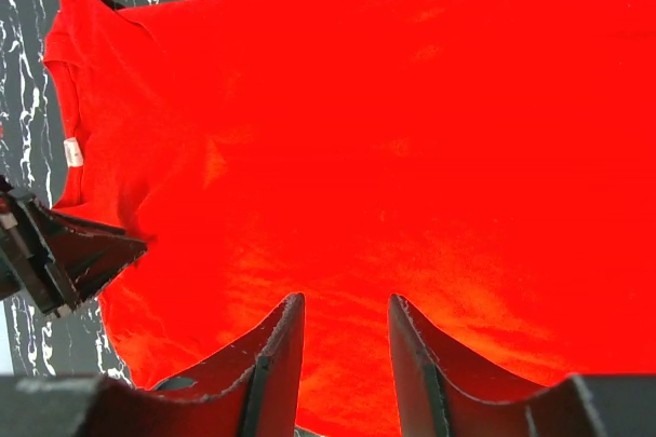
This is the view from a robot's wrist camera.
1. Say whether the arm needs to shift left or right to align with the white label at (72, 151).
left
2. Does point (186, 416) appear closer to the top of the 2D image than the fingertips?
no
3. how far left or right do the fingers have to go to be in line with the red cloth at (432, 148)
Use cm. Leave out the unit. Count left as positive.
-5.4
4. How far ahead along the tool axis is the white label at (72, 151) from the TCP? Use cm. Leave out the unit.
26.4
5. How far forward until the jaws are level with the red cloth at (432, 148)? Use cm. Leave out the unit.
13.5
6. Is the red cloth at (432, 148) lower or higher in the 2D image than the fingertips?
higher
